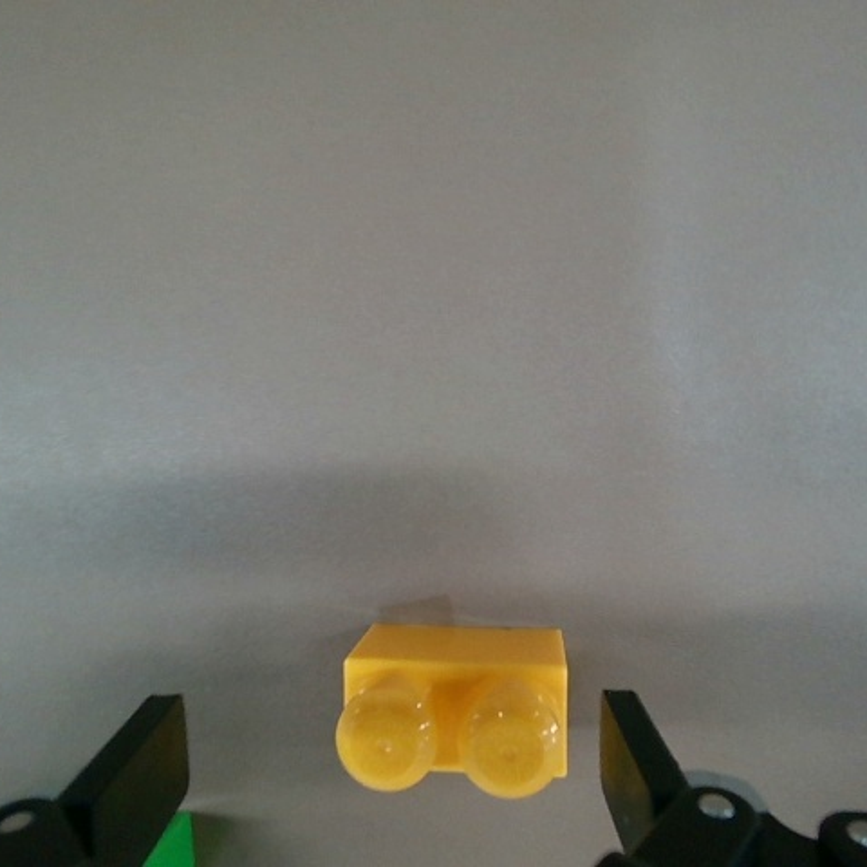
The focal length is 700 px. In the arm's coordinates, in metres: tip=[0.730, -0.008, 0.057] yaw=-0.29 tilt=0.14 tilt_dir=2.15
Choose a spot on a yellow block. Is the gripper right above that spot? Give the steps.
Yellow block: at (468, 699)
Spot straight below the gripper: (415, 665)
Error right in the image ≈ 0.015 m
Error up in the image ≈ -0.007 m
Image right, in the arm's axes = (cos(yaw), sin(yaw)) = (cos(-0.29), sin(-0.29)) = (0.958, -0.286)
Image up, in the arm's axes = (-sin(yaw), cos(yaw)) = (0.286, 0.958)
Move = error right × image right + error up × image up = 0.015 × (0.958, -0.286) + (-0.007) × (0.286, 0.958) = (0.012, -0.011) m
New position = tip + move = (0.730, -0.008) + (0.012, -0.011) = (0.742, -0.019) m
Distance to move = √(0.012² + (-0.011)²) = 0.016 m
Lined up (within 0.02 m)? 0.016 < 0.02, so yes
